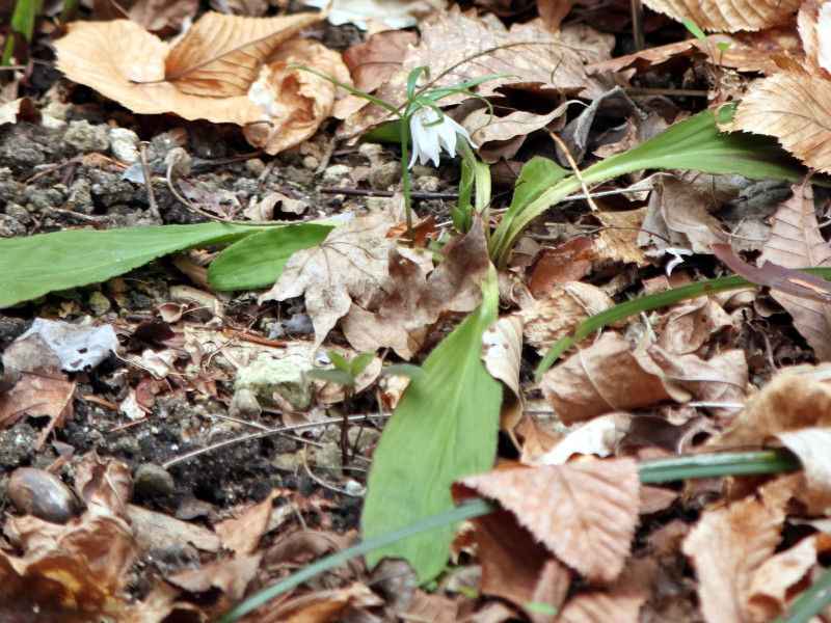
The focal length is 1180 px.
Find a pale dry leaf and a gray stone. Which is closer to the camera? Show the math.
Pale dry leaf: at (484, 58), depth: about 37.6 cm
Gray stone: at (275, 382), depth: about 28.1 cm
Compare the depths: 28.1 < 37.6
Closer to the camera: gray stone
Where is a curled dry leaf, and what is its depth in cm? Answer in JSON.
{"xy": [211, 72], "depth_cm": 39.3}
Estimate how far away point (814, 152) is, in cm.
30.9
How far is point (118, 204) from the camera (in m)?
0.346
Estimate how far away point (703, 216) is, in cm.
32.2
